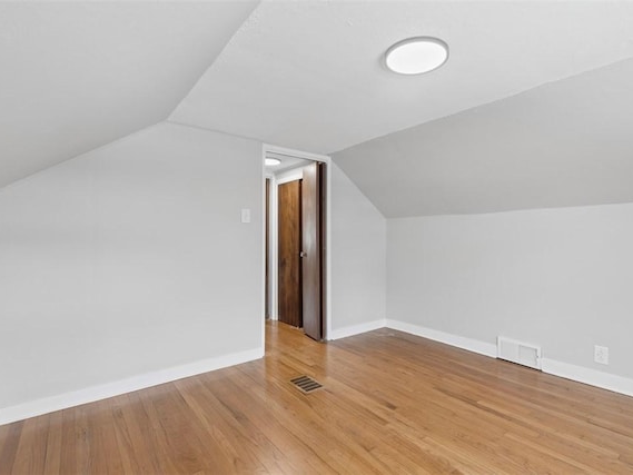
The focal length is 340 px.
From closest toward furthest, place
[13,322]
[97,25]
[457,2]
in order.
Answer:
1. [97,25]
2. [457,2]
3. [13,322]

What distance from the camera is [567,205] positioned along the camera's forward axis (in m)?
2.68

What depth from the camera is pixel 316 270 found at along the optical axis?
3.74 meters

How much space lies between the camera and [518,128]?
2.30 m

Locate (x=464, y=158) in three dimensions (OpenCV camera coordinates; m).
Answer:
(1.24, -0.66, 2.82)

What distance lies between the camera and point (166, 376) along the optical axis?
2671 millimetres

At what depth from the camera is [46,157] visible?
195 cm

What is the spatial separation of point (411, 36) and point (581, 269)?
2318 mm

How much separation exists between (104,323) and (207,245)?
0.91 metres

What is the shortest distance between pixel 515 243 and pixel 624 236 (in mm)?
766

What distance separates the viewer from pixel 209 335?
289cm

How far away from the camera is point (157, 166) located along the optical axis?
8.70 feet

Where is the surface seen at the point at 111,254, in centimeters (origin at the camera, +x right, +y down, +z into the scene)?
(-145, 12, 247)

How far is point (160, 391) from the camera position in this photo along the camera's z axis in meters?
2.54

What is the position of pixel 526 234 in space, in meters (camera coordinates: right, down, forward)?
(1.86, -0.03, 2.97)

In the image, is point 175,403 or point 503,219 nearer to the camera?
point 175,403

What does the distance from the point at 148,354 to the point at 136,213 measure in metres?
1.06

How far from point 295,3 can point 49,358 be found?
8.26 ft

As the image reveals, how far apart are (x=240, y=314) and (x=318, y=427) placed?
1330 mm

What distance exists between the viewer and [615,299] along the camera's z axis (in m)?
2.45

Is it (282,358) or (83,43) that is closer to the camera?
(83,43)

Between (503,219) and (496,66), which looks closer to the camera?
(496,66)

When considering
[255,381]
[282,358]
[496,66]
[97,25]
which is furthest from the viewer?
[282,358]
